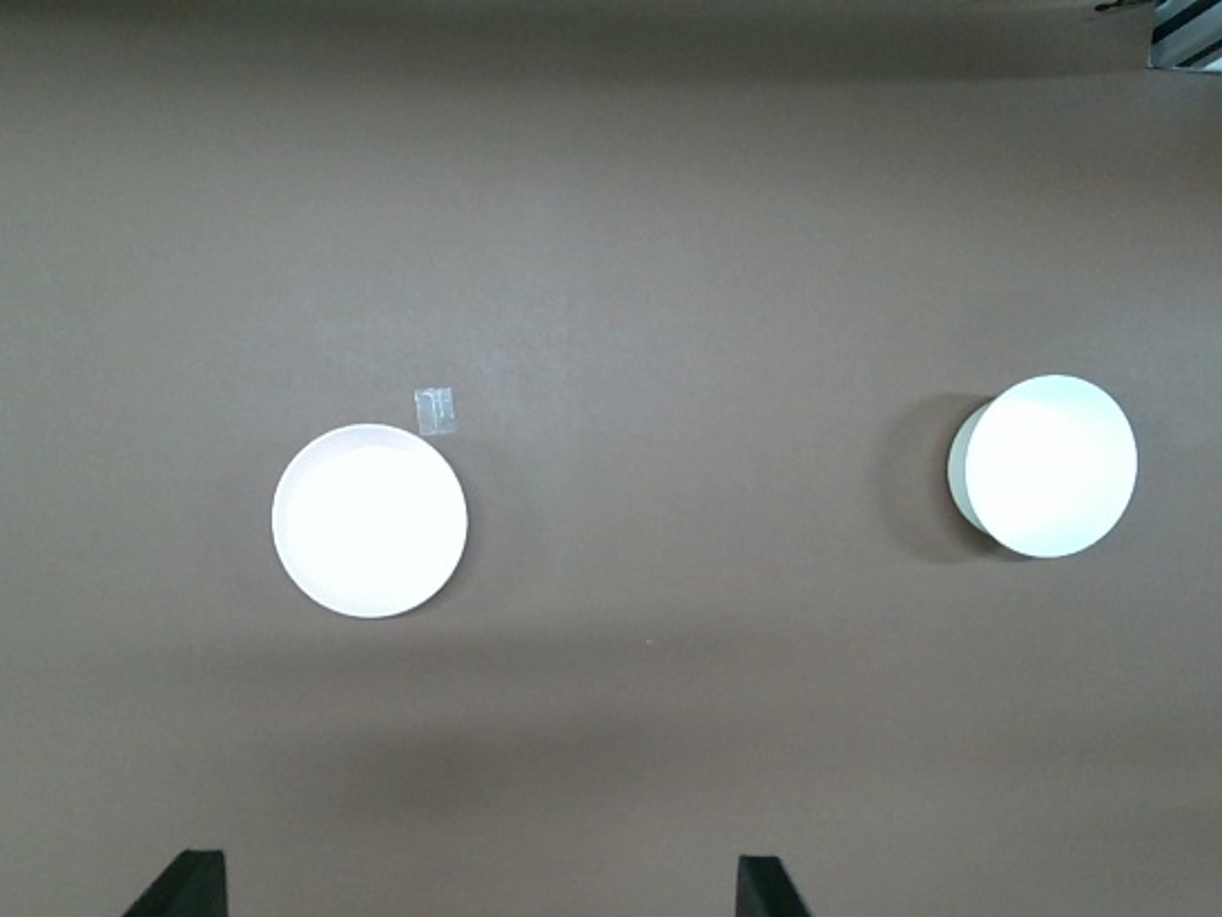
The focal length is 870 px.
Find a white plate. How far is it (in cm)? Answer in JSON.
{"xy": [371, 520], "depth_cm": 56.7}
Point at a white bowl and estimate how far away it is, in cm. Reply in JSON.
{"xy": [1044, 467], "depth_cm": 57.6}
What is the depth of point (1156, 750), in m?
0.62
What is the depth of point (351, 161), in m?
0.55
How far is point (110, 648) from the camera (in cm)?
56.7
